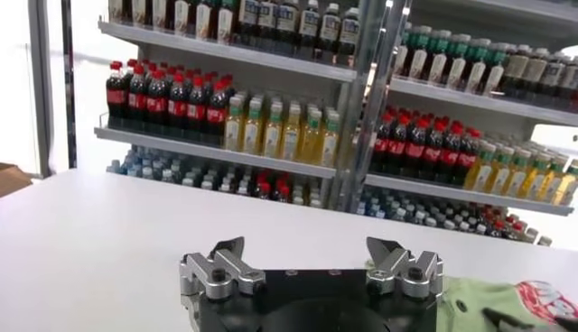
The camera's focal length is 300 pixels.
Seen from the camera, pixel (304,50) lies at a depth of 41.3 in.
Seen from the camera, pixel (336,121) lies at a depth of 42.9 in.
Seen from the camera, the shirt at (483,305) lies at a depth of 15.3 in.
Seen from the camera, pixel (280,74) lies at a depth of 53.3 in.
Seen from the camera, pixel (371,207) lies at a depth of 49.0 in.
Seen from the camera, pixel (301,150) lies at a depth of 44.3 in.
